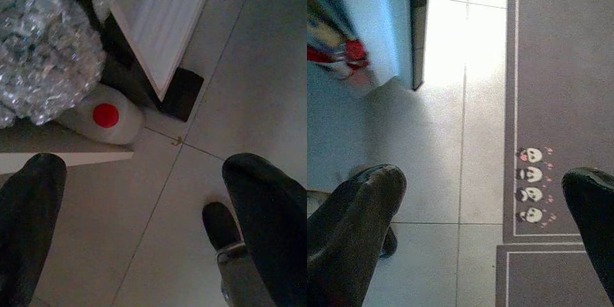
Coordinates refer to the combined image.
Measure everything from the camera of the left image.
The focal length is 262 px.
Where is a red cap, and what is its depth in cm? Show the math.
Position in the image: (105, 114)
Edges: (92, 115), (119, 115)
Size in the image = 119 - 92 = 27 px
True size ~ 5.1 cm
Depth = focal length * true size / size in the image = 262 * 5.1 / 27 = 49.5 cm
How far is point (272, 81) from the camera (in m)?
0.608
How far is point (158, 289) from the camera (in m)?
0.664
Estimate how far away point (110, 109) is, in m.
0.488
